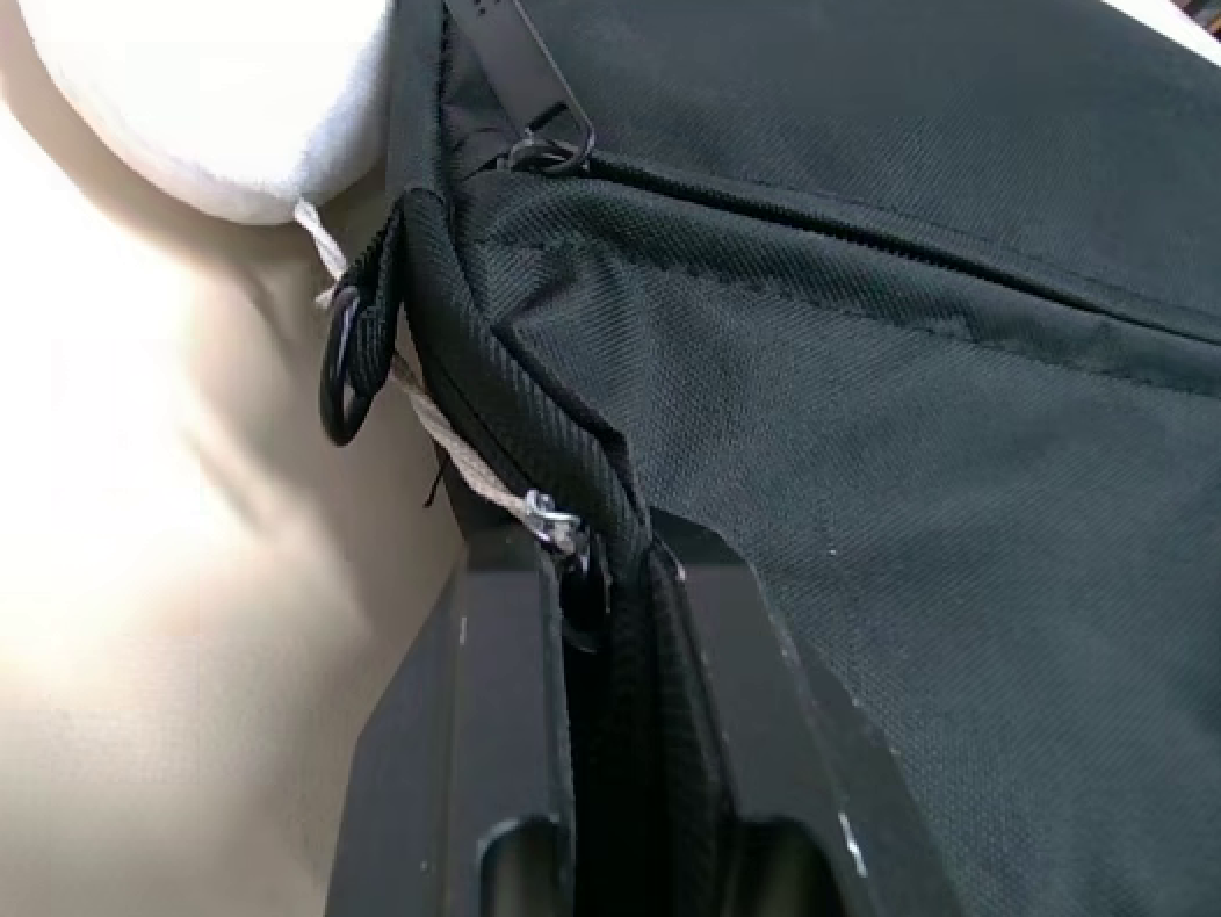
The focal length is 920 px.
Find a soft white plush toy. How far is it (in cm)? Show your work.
Location: (210, 26)
Opposite edges: (42, 58), (386, 58)
Apparent span = 386 - 42 = 344 px
Real span: about 5.1 cm
Depth = focal length * real span / apparent span = 920 * 5.1 / 344 = 13.6 cm
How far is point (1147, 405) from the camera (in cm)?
15.3
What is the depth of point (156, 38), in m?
0.127
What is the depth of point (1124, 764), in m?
0.121
